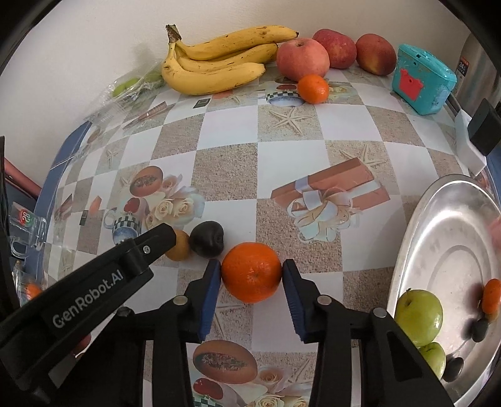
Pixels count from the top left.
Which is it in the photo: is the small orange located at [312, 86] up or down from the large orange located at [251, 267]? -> Up.
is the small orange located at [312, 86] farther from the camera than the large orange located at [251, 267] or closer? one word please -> Farther.
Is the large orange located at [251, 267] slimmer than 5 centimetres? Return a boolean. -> True
